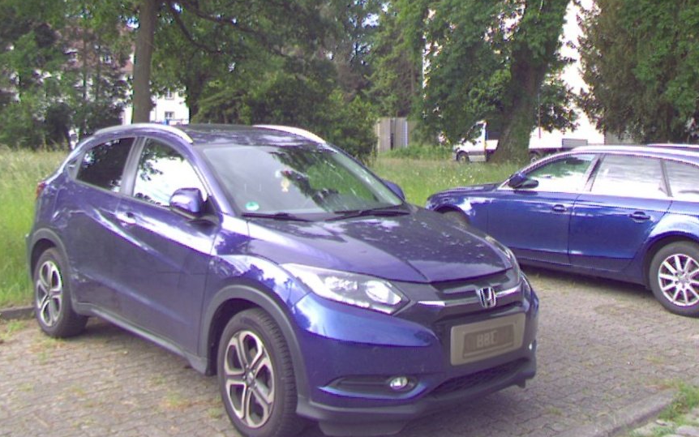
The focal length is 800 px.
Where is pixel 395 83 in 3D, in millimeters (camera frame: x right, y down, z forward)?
(3931, -11217, 68519)

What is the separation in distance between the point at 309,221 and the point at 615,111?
43.2 metres

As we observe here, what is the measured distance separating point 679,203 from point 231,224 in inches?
181

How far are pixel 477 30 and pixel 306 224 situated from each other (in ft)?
65.6

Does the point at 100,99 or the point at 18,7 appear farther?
the point at 100,99

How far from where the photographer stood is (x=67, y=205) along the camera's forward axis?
231 inches

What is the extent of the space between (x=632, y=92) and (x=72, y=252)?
1618 inches

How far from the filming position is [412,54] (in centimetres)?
2963

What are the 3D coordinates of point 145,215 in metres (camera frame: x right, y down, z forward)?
(-1.28, -0.02, 5.03)

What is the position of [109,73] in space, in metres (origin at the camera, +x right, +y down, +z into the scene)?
(-13.76, -8.00, 45.25)

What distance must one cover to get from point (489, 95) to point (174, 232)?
4202cm

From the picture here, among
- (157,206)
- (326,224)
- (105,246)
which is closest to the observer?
(326,224)

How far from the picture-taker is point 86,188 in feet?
18.9

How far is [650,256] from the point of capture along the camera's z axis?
300 inches

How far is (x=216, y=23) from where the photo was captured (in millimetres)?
28808

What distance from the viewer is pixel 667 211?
740 centimetres

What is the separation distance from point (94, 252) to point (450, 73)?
789 inches

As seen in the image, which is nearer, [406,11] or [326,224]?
[326,224]

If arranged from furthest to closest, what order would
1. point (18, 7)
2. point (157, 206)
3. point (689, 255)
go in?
1. point (18, 7)
2. point (689, 255)
3. point (157, 206)

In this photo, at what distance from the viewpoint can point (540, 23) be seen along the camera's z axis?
87.0ft

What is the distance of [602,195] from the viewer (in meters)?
7.91

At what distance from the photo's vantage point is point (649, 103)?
4078cm

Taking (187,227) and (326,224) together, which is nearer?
(326,224)
